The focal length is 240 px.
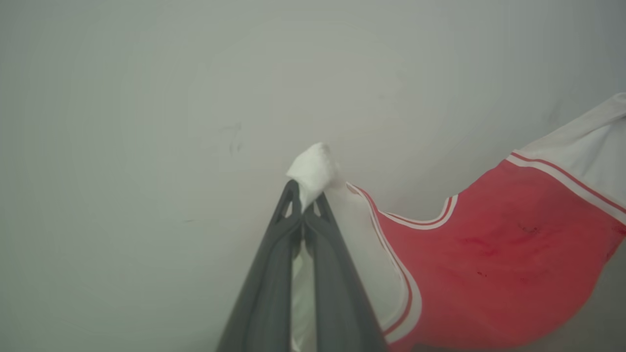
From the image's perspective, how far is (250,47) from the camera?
13.68 inches

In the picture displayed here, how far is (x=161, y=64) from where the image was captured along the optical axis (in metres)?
0.327

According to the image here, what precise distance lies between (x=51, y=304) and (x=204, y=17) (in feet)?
1.604

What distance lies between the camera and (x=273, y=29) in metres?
0.348

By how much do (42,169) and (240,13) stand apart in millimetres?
365

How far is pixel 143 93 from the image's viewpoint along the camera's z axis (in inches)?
13.04

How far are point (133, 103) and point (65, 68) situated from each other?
95 millimetres

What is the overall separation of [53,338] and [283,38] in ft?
1.968

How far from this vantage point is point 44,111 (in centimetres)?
31.1

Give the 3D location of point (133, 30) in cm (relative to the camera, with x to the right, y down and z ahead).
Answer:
(-23.7, -18.7, 30.9)

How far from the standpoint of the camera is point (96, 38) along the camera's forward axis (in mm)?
302

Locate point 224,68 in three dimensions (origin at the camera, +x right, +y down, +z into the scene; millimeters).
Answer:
(-125, -147, 347)

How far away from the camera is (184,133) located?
1.157ft

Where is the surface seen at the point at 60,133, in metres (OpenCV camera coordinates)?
(-0.354, -0.051, 0.322)

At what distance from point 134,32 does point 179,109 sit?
0.370 feet

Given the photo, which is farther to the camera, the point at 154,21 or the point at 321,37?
the point at 321,37

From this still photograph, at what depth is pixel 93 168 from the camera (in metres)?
0.332

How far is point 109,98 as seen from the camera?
324mm

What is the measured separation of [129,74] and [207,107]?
0.110m
